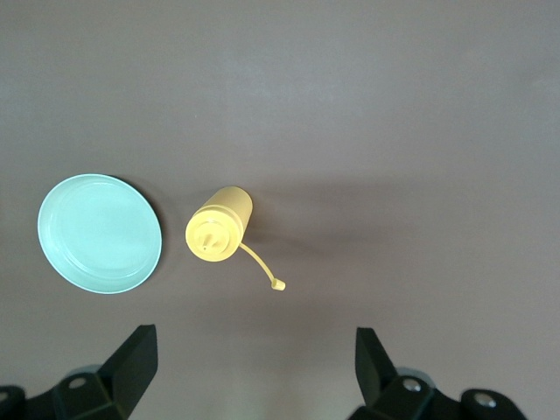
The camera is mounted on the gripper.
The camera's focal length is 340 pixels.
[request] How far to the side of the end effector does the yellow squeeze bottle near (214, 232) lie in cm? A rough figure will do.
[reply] 6 cm left
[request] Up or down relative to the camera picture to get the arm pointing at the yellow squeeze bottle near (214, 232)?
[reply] Up
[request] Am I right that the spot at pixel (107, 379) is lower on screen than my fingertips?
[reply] Yes
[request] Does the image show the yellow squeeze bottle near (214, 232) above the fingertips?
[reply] Yes
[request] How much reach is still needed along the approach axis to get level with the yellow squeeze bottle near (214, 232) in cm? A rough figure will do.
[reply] 21 cm
